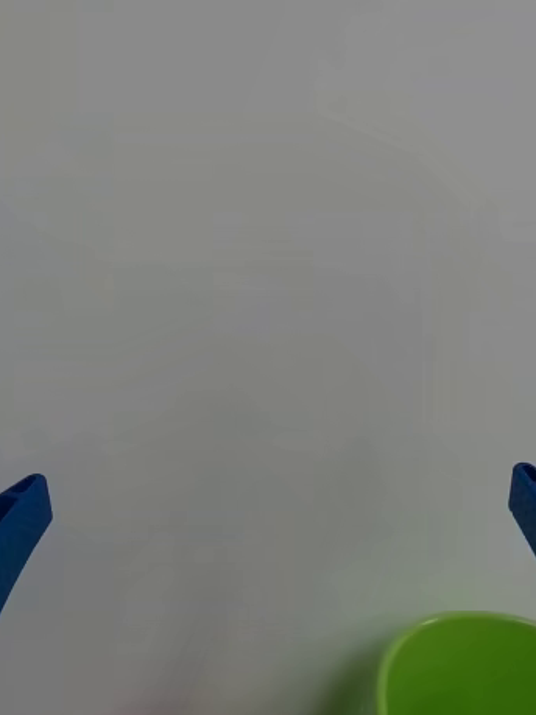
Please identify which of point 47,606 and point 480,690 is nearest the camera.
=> Point 47,606.
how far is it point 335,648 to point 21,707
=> 145 millimeters.
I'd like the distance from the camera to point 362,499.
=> 293 millimeters.
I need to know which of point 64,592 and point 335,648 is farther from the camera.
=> Point 335,648.
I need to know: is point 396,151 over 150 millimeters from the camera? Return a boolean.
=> True
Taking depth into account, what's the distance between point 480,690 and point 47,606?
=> 247 millimeters.
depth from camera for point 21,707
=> 234 millimeters.
